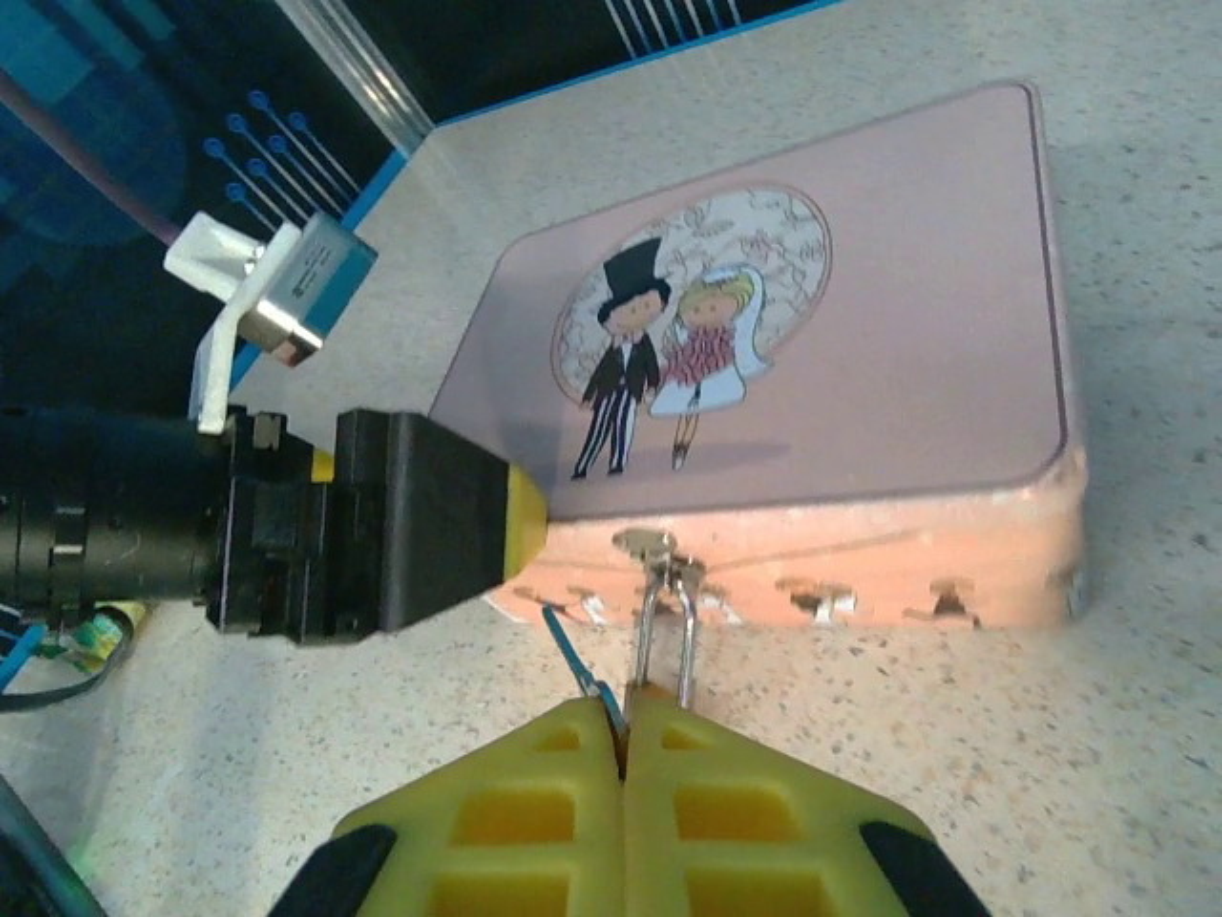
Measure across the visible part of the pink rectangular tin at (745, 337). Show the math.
Physical size ≈ 18.7 cm
Edges: (723, 173), (784, 623)
Apparent size = √((784 − 723)² + (623 − 173)²) = 454 px
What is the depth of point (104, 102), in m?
0.65
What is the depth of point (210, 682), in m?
0.44
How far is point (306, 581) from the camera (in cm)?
19.1
